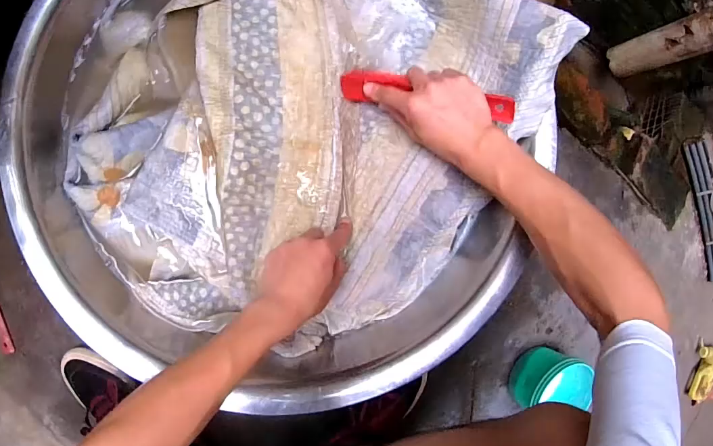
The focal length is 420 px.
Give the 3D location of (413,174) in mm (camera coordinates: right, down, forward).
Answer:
(69, -57, 495)

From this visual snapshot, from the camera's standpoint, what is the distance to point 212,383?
0.32m

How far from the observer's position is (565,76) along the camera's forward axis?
0.69 metres

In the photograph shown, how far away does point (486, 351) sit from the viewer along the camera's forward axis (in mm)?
678

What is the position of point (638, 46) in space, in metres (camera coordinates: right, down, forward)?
(0.649, -0.366, 0.702)

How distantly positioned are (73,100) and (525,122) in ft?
1.85

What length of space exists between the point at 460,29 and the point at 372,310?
37.7 cm

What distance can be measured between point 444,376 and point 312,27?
0.58 m

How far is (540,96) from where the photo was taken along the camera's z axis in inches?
17.24

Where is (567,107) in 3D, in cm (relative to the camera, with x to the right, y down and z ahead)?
(39.9, -20.3, 67.6)

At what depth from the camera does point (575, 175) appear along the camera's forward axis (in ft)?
2.27

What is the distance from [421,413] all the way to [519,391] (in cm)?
17.9

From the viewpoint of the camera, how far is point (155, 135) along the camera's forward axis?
1.470 ft

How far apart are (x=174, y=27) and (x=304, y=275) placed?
0.35 meters

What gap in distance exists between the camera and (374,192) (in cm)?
50.0

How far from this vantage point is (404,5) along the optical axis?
493 mm

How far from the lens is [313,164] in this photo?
49.7 cm
